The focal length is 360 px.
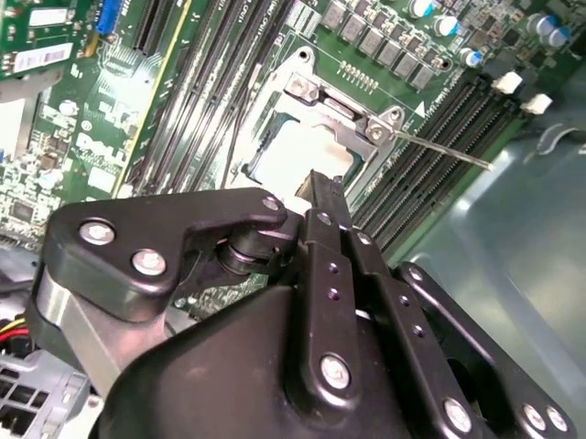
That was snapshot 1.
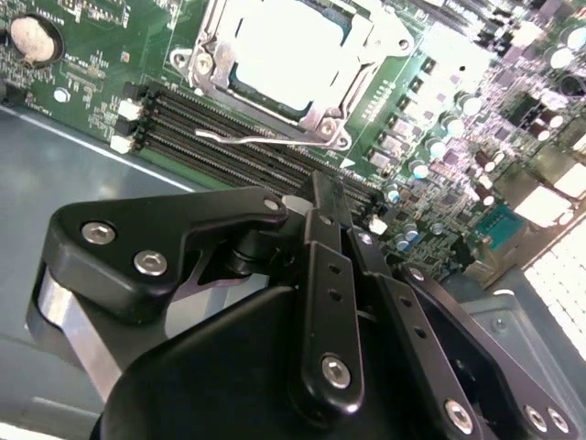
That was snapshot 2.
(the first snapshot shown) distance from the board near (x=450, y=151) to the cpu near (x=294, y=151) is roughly 8.4 cm
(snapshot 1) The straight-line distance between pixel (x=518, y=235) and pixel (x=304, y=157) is 11.1 cm.
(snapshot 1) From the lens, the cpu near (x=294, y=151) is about 19.1 cm away.
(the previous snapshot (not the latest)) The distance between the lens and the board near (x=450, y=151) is 19.4 cm.
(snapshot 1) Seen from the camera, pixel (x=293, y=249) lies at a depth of 11.4 cm.
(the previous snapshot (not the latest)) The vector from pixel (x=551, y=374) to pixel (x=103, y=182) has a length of 23.0 cm.
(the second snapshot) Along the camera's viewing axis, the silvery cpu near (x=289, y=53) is 16.9 cm out.
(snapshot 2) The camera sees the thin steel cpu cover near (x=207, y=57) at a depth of 17.3 cm.
